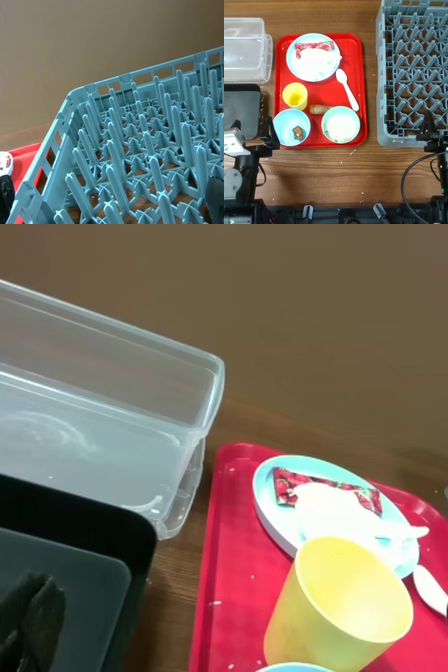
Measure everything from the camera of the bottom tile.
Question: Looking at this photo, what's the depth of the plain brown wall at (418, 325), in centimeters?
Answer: Roughly 54.4 centimeters

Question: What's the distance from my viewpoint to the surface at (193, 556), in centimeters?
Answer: Roughly 32.9 centimeters

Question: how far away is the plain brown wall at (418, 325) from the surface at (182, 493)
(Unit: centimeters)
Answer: Roughly 41.1 centimeters

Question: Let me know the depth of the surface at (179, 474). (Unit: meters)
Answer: Roughly 0.377 meters

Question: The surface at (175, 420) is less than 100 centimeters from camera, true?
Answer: Yes

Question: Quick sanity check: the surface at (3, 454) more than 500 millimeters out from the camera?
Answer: No

